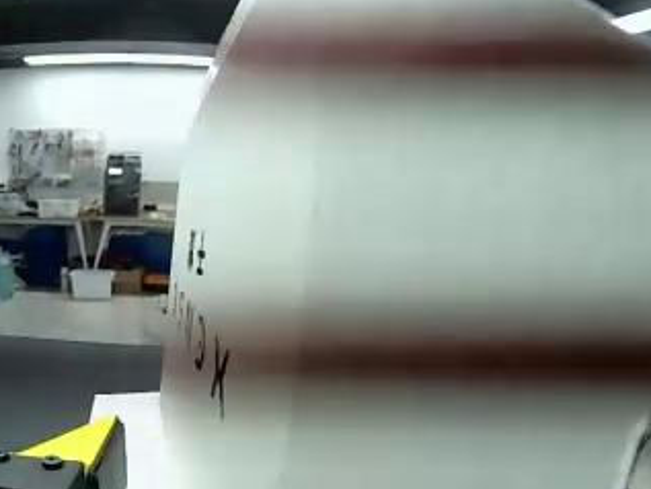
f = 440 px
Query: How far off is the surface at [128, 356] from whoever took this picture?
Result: 1.9 ft
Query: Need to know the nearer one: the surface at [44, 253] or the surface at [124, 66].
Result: the surface at [44, 253]
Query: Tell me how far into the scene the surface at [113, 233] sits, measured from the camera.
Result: 13.5 ft
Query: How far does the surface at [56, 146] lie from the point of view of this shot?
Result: 13.7 ft
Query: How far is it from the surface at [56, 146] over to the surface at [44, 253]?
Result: 4.3 ft
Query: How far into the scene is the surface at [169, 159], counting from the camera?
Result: 15.1 ft
